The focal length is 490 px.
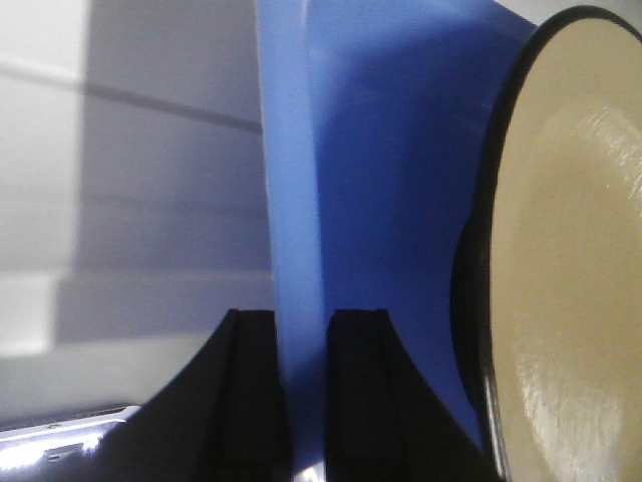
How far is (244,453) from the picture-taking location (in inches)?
2.69

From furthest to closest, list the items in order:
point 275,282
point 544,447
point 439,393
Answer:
point 439,393 → point 544,447 → point 275,282

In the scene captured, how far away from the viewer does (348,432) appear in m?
0.068

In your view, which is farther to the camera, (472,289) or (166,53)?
(166,53)

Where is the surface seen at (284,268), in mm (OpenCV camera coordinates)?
(-5, 10, 100)

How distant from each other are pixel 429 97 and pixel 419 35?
34mm

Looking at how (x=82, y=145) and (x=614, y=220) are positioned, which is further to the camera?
(x=614, y=220)

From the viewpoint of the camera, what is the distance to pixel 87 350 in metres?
0.181

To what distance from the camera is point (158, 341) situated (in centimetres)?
19.6

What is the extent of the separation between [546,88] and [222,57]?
128 mm

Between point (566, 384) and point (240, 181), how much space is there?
0.150 meters

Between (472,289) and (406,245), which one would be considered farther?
(406,245)

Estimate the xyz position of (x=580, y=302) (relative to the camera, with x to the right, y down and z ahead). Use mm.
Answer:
(107, 33, 196)

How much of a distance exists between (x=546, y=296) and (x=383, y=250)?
6.4 cm

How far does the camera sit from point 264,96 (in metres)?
0.107

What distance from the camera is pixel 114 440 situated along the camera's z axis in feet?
0.209

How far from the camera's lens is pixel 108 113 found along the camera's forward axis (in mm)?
184

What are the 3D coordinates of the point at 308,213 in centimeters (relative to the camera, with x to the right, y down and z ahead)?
(0.0, -0.1, 10.4)

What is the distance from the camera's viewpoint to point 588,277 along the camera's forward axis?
20.2 centimetres

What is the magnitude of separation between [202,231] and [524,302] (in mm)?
125

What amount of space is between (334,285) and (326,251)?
0.014m

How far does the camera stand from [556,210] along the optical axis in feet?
0.627

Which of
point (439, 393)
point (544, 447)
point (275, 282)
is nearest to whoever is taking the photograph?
point (275, 282)
